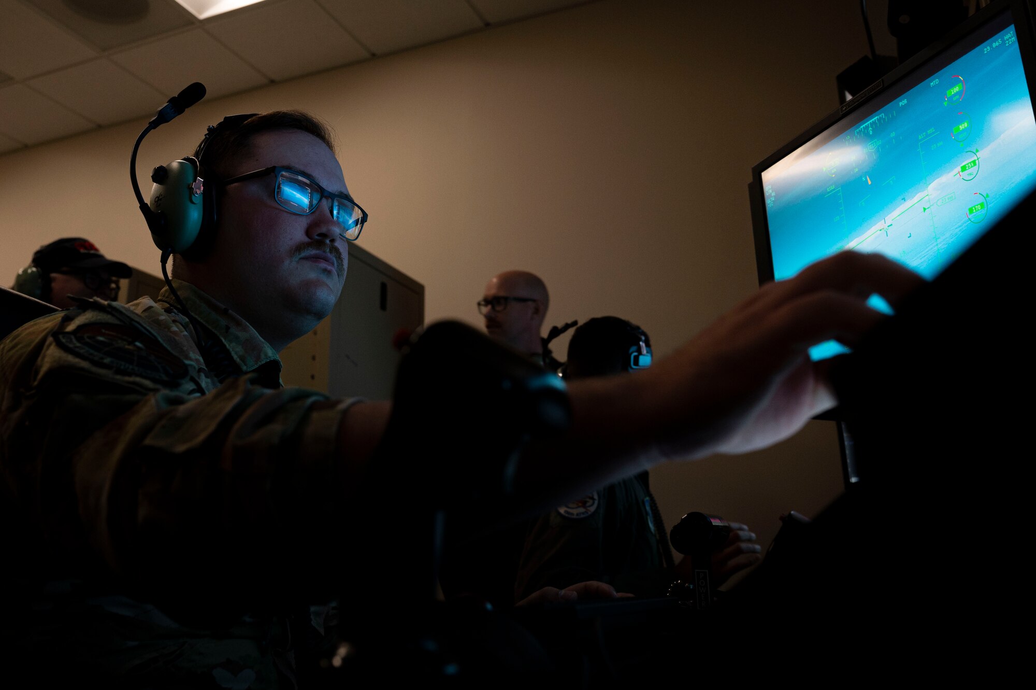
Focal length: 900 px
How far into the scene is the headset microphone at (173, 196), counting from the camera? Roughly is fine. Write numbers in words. eighty-five centimetres
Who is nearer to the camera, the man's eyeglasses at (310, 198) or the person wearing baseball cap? the man's eyeglasses
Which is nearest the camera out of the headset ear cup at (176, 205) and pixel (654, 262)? the headset ear cup at (176, 205)
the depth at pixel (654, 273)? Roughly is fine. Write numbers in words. one hundred eighty centimetres
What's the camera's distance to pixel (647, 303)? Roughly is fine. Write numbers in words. one hundred seventy-nine centimetres
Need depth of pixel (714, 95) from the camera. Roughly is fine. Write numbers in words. one hundred eighty-two centimetres
